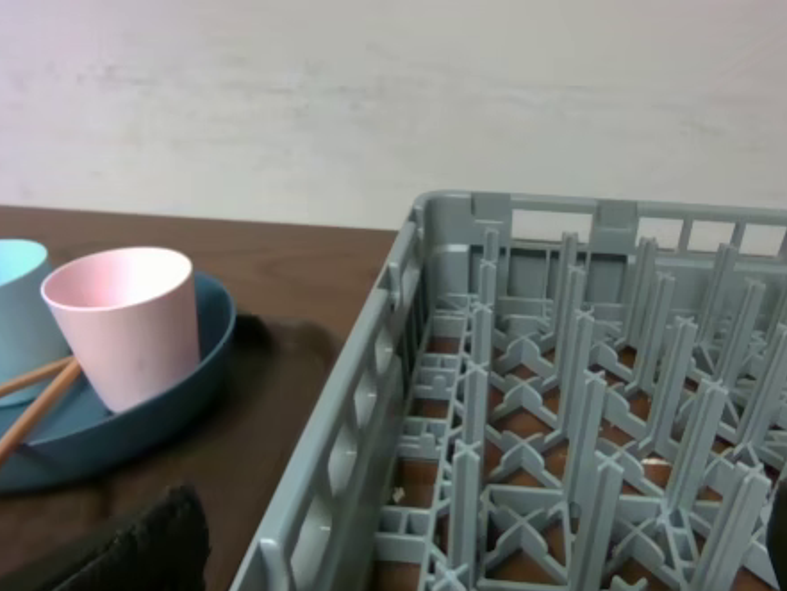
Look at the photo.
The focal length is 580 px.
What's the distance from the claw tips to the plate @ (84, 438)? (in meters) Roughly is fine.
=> 0.26 meters
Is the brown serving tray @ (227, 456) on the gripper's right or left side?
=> left
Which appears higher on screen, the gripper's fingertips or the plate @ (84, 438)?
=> the plate @ (84, 438)
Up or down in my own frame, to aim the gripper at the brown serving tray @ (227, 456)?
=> down
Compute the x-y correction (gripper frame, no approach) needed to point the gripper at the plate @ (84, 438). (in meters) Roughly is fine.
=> left 0.19 meters, then down 0.10 meters
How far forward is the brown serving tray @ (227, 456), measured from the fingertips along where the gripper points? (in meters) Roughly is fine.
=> 0.19 meters
